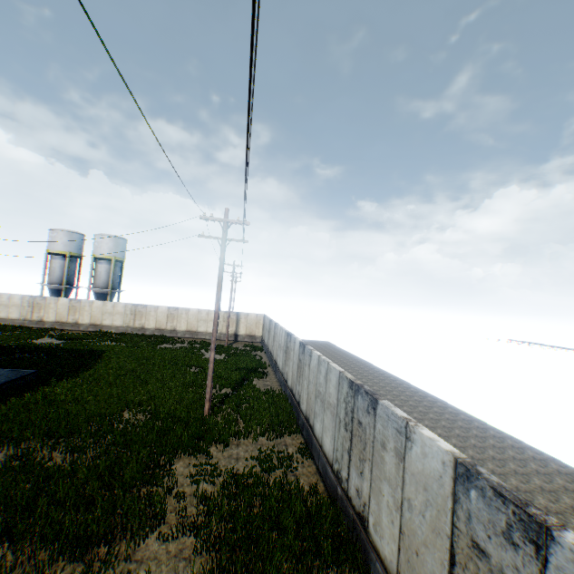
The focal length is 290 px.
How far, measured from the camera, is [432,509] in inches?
179

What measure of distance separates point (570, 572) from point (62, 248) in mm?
50109

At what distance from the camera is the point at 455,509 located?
4095mm

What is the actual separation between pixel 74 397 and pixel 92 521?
9313mm

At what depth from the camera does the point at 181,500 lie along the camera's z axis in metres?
8.15

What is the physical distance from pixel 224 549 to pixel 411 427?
4.84 metres

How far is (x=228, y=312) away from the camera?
110 ft

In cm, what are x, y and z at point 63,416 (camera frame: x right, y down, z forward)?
(-897, 524, 1165)

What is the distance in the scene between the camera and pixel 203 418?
12834 millimetres

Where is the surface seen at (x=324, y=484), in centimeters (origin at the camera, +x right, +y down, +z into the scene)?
(121, 645, 943)

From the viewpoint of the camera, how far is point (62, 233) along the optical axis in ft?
129

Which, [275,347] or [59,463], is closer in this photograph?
[59,463]

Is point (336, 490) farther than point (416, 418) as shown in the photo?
No

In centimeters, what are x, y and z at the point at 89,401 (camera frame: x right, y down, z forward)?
(-943, 548, 1382)

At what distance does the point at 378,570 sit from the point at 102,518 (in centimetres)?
637

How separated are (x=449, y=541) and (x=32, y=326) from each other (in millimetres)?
42131

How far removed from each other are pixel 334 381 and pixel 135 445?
7308 millimetres

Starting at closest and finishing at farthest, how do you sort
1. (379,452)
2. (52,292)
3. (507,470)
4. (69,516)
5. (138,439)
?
(379,452) < (69,516) < (138,439) < (507,470) < (52,292)

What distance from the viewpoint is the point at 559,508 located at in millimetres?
9321

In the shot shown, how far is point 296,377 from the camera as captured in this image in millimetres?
15068

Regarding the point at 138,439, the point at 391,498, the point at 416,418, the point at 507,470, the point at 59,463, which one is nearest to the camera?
the point at 391,498

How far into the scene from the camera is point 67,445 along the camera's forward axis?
9813 mm

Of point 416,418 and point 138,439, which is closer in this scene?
point 138,439
